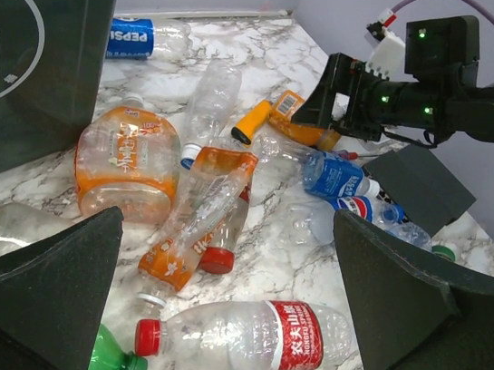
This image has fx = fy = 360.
[request] Suppose a robot must pull the green bottle at (111, 366), not push it, so it lines up with the image centre. Which side of the green bottle at (111, 366) should the gripper hold, right or left?
[reply] right
[request] In a 1x2 grid whose cells are indexed by increasing x, which cell contains the green bottle at (111, 366), column 1 or column 0?
[reply] column 0
[request] To look directly at the blue-capped bottle at (329, 177), should a person sharing the camera's viewpoint turn right or left?
[reply] right
[request] Suppose one were moved onto the camera's line of sight to the other, both keeping their distances. Which of the green bottle at (111, 366) or the blue-capped bottle at (329, 177) would be blocked?
[reply] the blue-capped bottle
